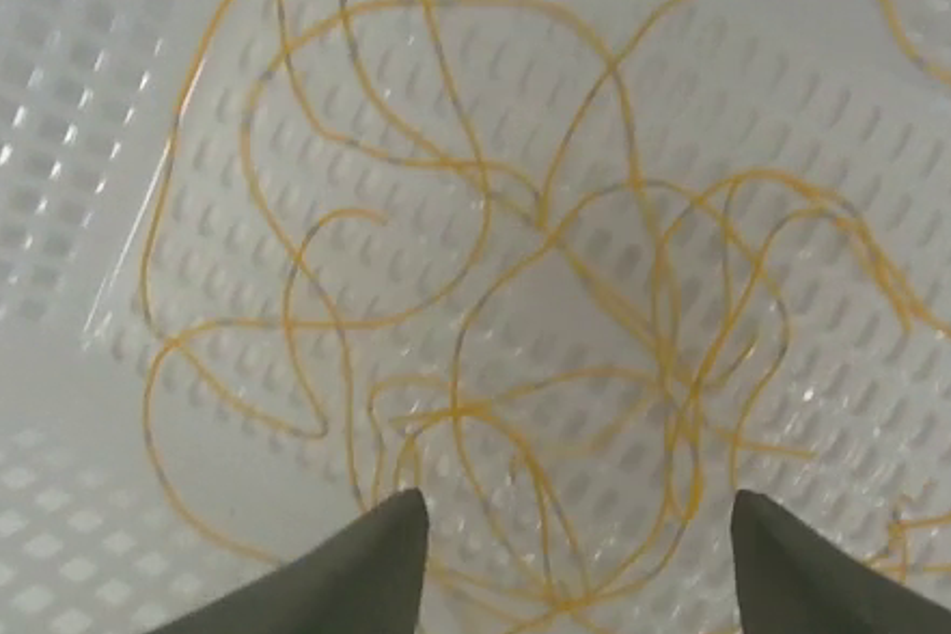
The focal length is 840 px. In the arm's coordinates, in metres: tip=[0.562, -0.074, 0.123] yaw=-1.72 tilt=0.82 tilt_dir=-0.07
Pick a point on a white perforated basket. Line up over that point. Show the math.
White perforated basket: at (48, 18)
Going straight down, the gripper lands at: (607, 459)
Offset right in the image ≈ -0.138 m
Offset up in the image ≈ 0.116 m
Image right, in the arm's axes = (cos(yaw), sin(yaw)) = (cos(-1.72), sin(-1.72)) = (-0.149, -0.989)
Image up, in the arm's axes = (-sin(yaw), cos(yaw)) = (0.989, -0.149)
Move = offset right · image right + offset up · image up = -0.138 · (-0.149, -0.989) + 0.116 · (0.989, -0.149) = (0.135, 0.119) m
New position = tip + move = (0.562, -0.074) + (0.135, 0.119) = (0.697, 0.045) m
Distance to move = √(0.135² + 0.119²) = 0.180 m
Already lined up (within 0.02 m)? 0.180 ≥ 0.02, so no
